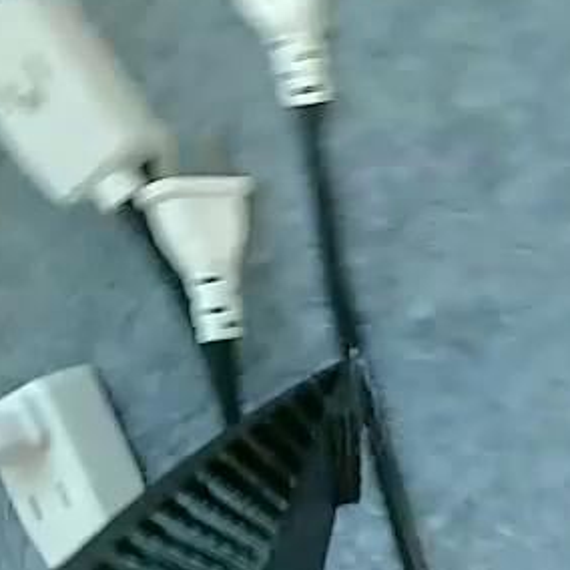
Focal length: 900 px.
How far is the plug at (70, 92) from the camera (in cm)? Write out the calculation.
Physical span: about 3.3 cm
Edges: (3, 142), (115, 60)
Span in the image = sqrt((115 - 3)^2 + (142 - 60)^2) = 139 px
Depth = focal length * physical span / span in the image = 900 * 3.3 / 139 = 21.4 cm
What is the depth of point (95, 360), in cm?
24.3
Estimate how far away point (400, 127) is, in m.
0.200
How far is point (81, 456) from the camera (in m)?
0.236
